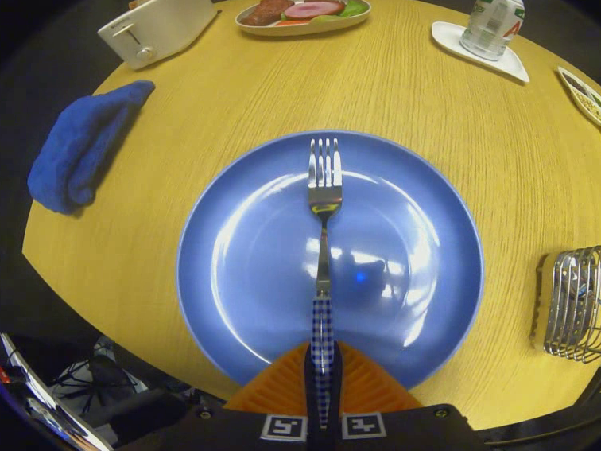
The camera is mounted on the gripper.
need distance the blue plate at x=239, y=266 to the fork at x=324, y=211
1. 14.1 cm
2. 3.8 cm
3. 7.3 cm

3

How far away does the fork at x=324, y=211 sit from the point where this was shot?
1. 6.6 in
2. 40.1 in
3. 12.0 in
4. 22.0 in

1

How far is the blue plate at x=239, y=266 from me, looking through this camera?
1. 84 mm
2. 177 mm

2

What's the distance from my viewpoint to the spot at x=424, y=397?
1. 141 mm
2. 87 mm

1

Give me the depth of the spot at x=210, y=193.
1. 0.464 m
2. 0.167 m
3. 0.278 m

2

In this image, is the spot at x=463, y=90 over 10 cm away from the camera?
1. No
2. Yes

2

